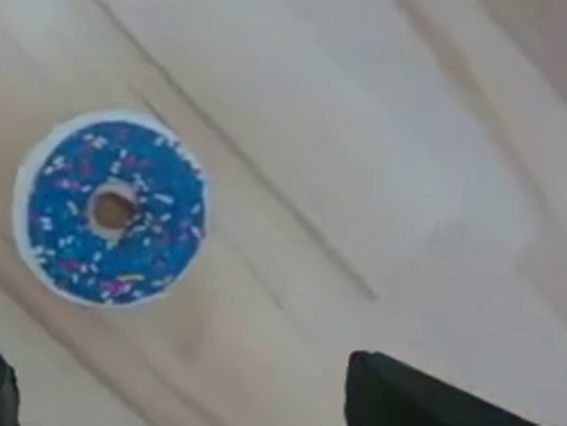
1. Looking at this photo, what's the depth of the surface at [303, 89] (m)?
0.209
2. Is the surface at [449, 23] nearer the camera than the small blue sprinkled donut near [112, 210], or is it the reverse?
small blue sprinkled donut near [112, 210]
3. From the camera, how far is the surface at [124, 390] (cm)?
19.9
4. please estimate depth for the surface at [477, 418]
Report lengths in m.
0.088
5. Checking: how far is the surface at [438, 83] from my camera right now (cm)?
22.3
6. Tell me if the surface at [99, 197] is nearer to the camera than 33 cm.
yes
